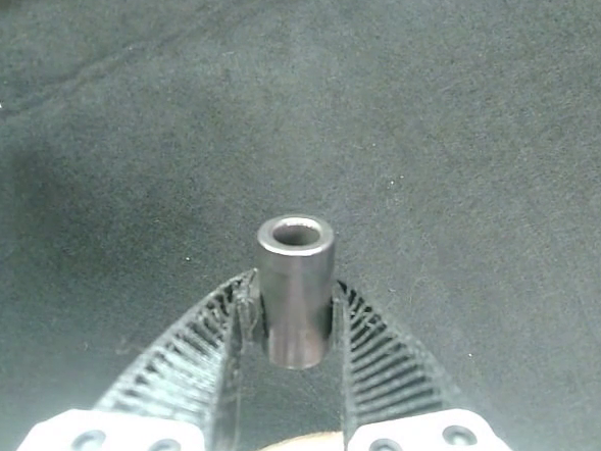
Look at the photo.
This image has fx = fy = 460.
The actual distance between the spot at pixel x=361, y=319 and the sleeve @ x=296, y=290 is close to 1.9 cm.
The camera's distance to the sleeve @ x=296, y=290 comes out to 12.0 cm.
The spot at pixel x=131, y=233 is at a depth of 23.8 cm.
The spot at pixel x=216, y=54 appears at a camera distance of 23.5 cm.
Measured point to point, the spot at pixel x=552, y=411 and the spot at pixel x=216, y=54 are 23.7 cm apart.
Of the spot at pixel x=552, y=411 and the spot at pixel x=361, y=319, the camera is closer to the spot at pixel x=361, y=319.
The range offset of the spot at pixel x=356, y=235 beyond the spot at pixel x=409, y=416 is 14.3 cm.
